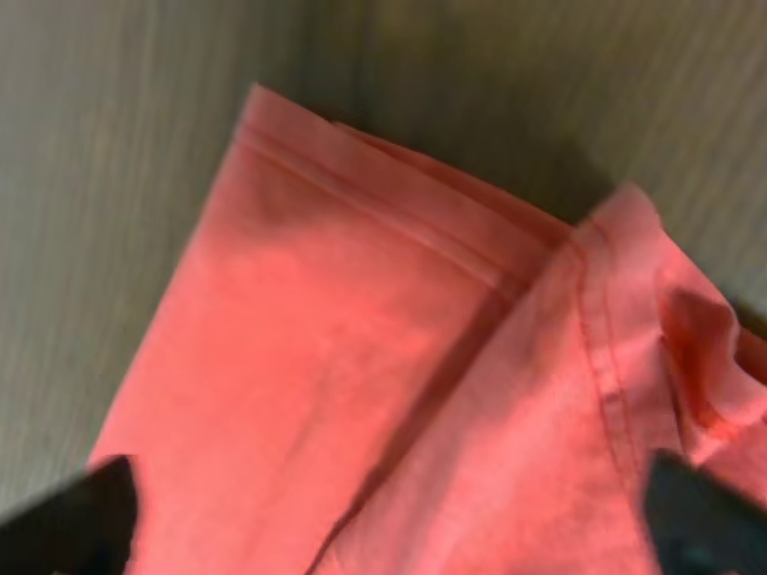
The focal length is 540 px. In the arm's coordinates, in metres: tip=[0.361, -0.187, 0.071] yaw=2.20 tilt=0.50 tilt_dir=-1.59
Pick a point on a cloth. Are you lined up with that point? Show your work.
Cloth: at (426, 360)
Spot straight below the gripper: (482, 391)
Error right in the image ≈ -0.022 m
Error up in the image ≈ 0.004 m
Image right, in the arm's axes = (cos(yaw), sin(yaw)) = (cos(2.20), sin(2.20)) = (-0.589, 0.808)
Image up, in the arm's axes = (-sin(yaw), cos(yaw)) = (-0.808, -0.589)
Move = error right × image right + error up × image up = -0.022 × (-0.589, 0.808) + 0.004 × (-0.808, -0.589) = (0.010, -0.020) m
Goal = tip + move = (0.361, -0.187) + (0.010, -0.020) = (0.371, -0.207) m
Length of the move = √(0.010² + (-0.020)²) = 0.022 m
Lined up (within 0.02 m)? 0.022 ≥ 0.02, so no
